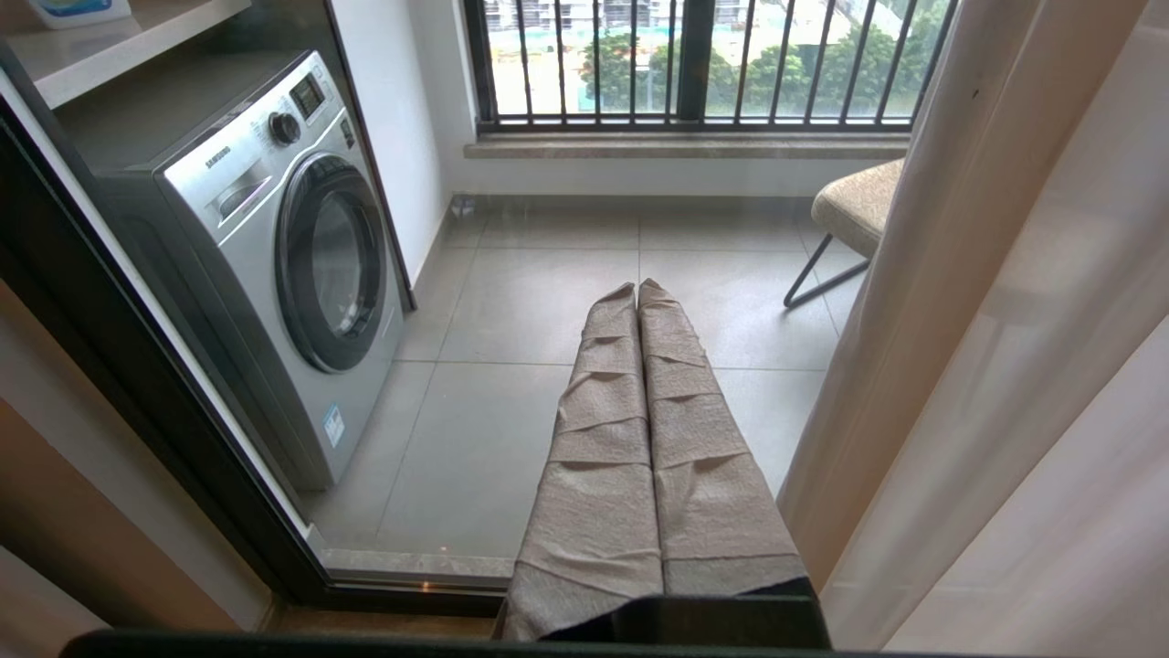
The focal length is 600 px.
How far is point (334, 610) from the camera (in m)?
1.14
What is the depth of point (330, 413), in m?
1.24
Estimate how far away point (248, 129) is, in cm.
96.9
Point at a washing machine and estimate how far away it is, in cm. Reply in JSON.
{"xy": [213, 135], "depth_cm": 90.7}
